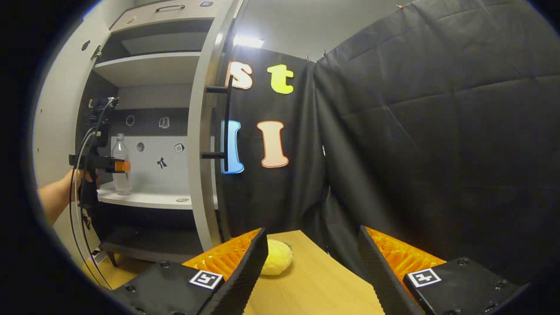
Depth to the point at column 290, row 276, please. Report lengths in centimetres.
It's roughly 59.7 cm from the lens.
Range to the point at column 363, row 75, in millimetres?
848 mm or so.
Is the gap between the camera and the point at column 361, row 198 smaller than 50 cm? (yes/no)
no
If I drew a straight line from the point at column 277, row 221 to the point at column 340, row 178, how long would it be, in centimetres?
I get 48.9 cm.
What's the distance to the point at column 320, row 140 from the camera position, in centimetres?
It's about 121.5 cm away.
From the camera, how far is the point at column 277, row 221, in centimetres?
Around 111.3 cm.
